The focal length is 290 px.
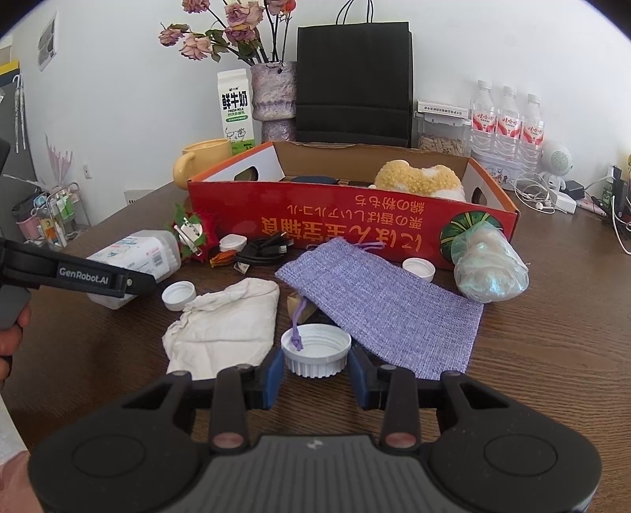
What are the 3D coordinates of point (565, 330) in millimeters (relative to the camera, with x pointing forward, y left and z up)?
(184, -217, -40)

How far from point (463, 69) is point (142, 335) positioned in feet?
2.471

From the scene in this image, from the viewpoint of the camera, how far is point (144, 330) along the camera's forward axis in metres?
0.205

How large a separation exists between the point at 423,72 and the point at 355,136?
0.789 feet

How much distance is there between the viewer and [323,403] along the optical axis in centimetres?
15.8

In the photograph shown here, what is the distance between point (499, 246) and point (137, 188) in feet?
4.449

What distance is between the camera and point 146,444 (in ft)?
0.158

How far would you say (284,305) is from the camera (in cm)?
22.4

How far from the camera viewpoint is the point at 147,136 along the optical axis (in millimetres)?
902

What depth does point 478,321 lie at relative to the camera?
196mm

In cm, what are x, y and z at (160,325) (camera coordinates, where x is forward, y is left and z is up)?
(21.0, 12.5, -3.2)

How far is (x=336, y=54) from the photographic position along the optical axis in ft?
1.561

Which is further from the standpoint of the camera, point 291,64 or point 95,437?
point 291,64

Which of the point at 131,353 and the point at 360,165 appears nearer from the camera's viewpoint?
the point at 131,353

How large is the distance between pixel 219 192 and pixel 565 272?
0.400m

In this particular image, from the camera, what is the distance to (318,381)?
171 mm

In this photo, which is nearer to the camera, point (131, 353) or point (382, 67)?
point (131, 353)

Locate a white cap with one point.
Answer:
[316, 349]
